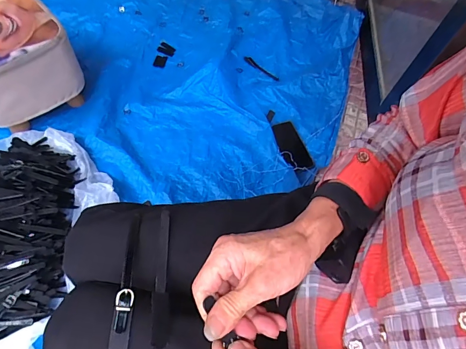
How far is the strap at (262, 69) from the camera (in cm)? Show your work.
Edge pixels: (244, 56), (277, 81)
True span ≈ 13.6 cm
Apparent span = √((277 − 244)² + (81 − 56)²) = 41 px
Focal length ≈ 330 px
Distance from the camera = focal length × true span ÷ apparent span = 330 × 13.6 ÷ 41 = 109.5 cm
